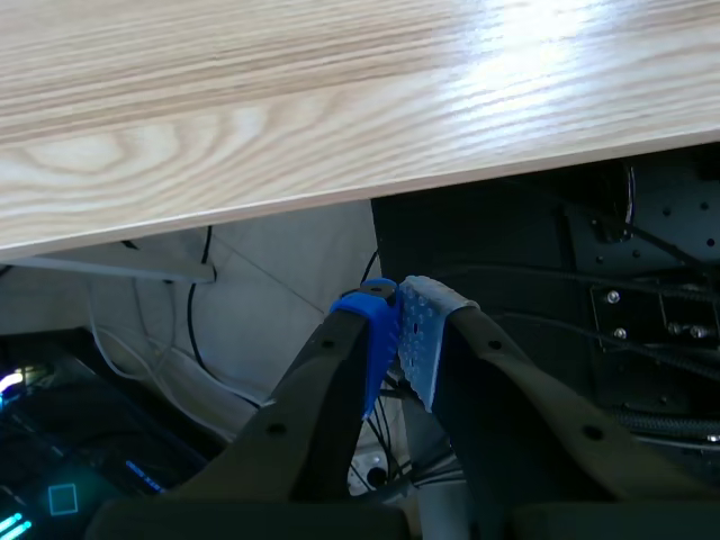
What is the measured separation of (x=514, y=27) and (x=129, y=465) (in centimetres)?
82.2

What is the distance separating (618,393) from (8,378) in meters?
0.973

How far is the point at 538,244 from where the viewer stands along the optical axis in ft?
1.223

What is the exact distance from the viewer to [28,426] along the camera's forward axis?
2.386 feet

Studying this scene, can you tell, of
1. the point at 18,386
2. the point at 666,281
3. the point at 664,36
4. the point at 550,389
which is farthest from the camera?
the point at 18,386

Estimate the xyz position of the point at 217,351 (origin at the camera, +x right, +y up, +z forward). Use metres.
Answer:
(-0.293, -0.145, 0.888)

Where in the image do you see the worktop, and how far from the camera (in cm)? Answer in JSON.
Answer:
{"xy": [280, 101], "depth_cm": 15.0}

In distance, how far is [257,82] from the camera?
151 mm

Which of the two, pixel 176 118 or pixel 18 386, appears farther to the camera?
pixel 18 386

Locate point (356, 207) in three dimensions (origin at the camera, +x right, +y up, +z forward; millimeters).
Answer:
(-14, 142, 877)

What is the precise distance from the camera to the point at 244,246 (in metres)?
0.889

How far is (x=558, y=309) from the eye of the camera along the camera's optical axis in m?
0.371

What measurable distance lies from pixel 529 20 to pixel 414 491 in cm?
34.1

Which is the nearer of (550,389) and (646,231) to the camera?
(550,389)

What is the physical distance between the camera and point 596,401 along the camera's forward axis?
0.364 metres

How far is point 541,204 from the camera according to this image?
37.3 centimetres

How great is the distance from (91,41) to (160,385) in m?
0.847

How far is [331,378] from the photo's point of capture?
79 millimetres
